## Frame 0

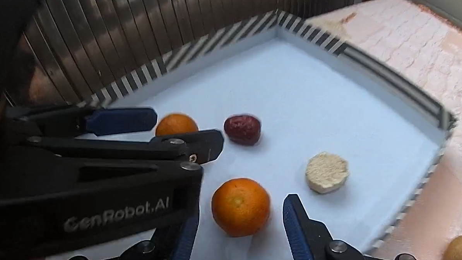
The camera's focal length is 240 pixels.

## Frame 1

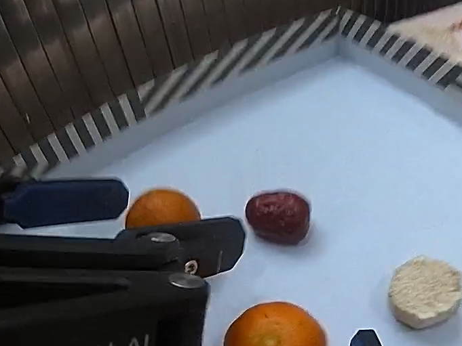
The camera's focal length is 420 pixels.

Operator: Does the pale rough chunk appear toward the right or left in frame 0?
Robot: right
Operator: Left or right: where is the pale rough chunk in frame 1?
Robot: right
